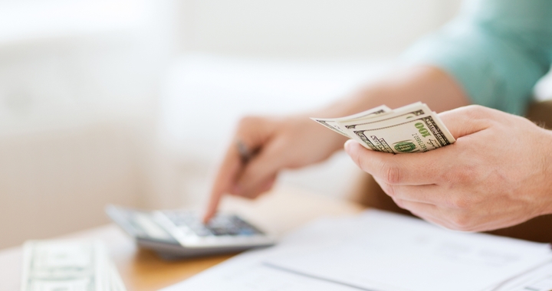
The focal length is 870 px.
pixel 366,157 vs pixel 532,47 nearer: Pixel 366,157
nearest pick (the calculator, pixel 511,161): Pixel 511,161
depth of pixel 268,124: 887 mm
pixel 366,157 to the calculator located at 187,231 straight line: 237 mm
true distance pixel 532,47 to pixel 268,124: 323 mm
